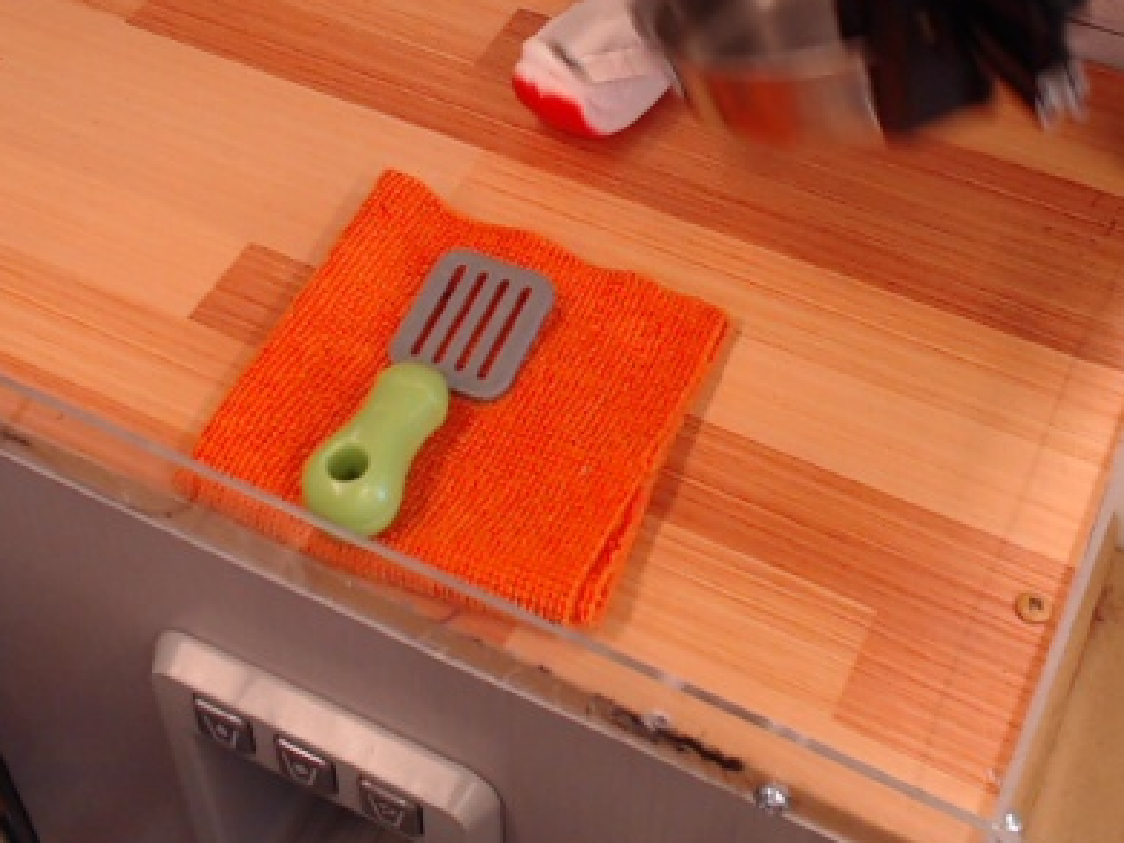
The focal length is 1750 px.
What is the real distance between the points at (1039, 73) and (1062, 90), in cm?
0.7
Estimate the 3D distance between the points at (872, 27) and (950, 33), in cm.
3.2
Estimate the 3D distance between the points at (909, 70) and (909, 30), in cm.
1.2
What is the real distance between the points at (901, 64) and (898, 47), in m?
0.005
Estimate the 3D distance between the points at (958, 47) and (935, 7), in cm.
1.5
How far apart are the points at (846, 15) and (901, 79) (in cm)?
2.4
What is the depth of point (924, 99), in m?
0.388
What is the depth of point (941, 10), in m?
0.368
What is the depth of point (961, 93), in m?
0.400
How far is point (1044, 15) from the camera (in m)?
0.338
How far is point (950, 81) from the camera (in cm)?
39.6
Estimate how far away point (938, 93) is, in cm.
38.6
